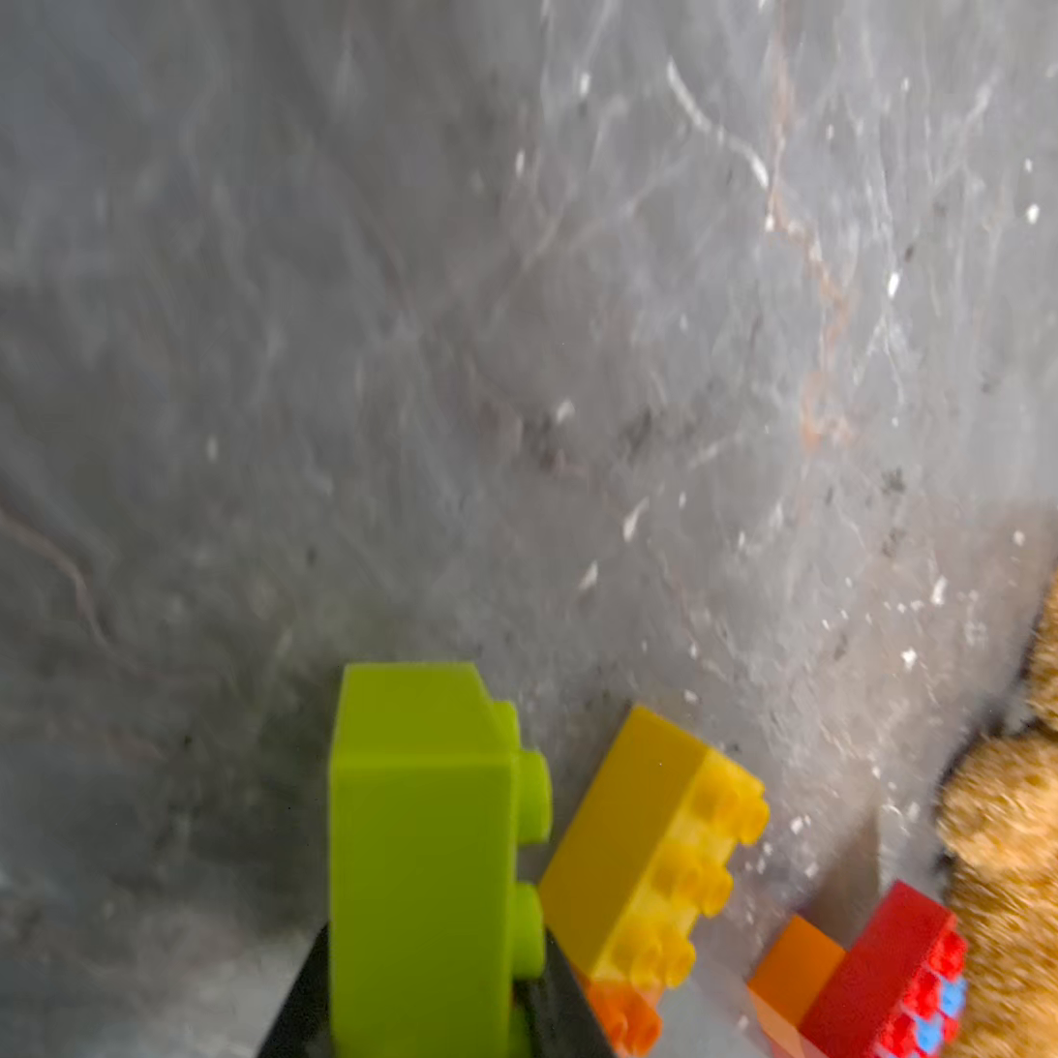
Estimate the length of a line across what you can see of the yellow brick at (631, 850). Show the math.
Actual span ≈ 3.6 cm
Edge pixels: (574, 820), (725, 901)
Apparent span = √((725 - 574)² + (901 - 820)²) = 171 px
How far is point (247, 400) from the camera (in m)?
0.073
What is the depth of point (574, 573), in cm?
11.3
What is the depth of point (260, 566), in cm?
8.0
